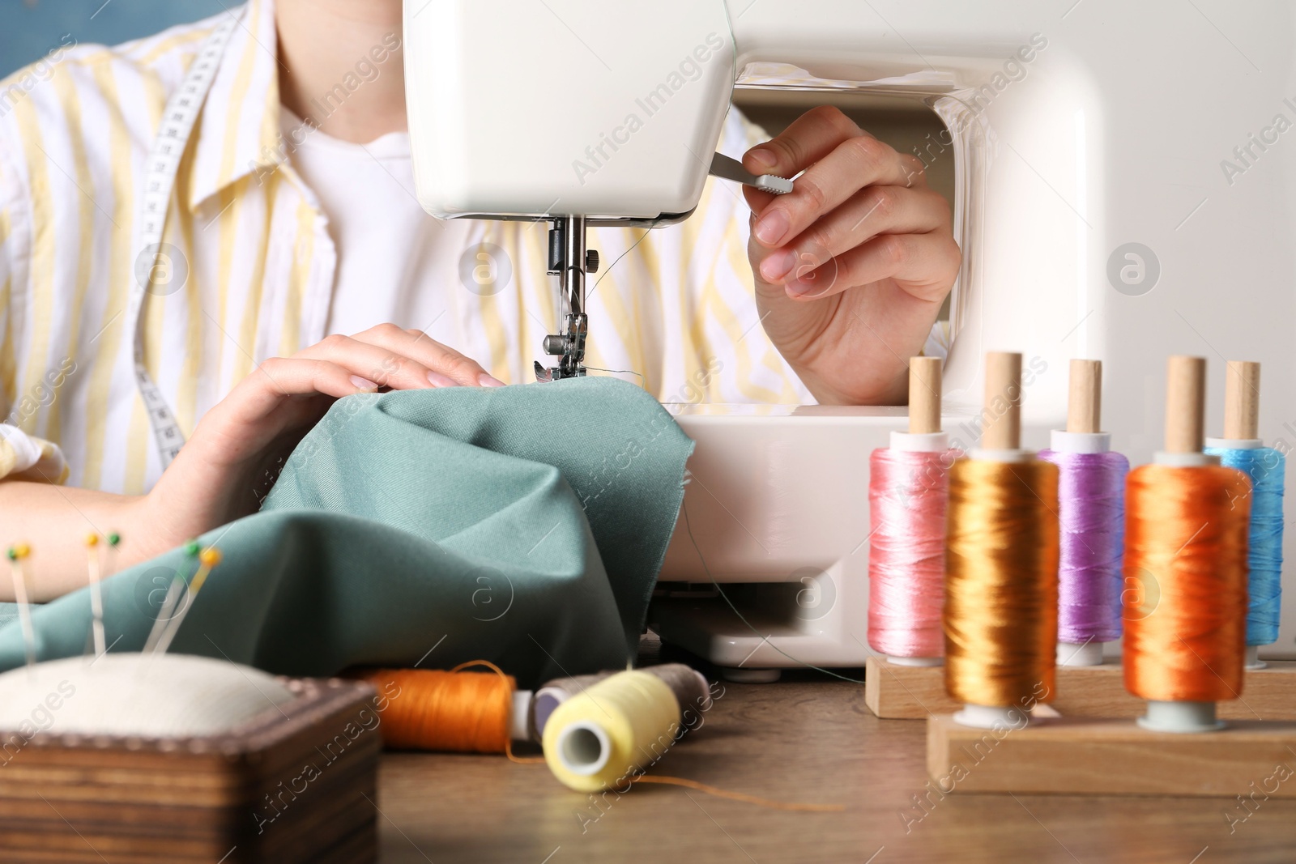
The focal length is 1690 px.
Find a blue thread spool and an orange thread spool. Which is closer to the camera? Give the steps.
Blue thread spool: pixel (1263, 503), depth ≈ 46.6 cm
Orange thread spool: pixel (1185, 582), depth ≈ 39.6 cm
Compare the depths: 39.6 < 46.6
Closer to the camera: orange thread spool
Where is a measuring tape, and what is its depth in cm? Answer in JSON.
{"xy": [157, 220], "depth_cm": 85.7}
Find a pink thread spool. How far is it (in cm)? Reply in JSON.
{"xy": [910, 529], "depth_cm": 45.4}
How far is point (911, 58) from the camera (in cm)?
52.8
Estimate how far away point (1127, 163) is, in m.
0.522
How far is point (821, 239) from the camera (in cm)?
61.0
